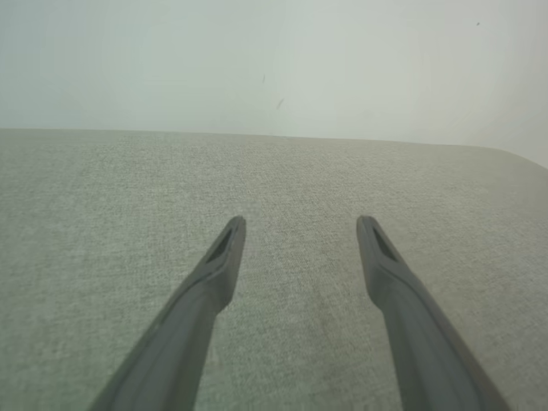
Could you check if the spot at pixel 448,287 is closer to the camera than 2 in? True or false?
False
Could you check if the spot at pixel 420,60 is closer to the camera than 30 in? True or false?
True
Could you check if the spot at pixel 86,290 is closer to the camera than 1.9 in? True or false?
False
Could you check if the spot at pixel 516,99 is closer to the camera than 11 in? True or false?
False
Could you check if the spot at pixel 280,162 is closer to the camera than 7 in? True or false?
False
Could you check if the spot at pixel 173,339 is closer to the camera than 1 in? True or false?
False
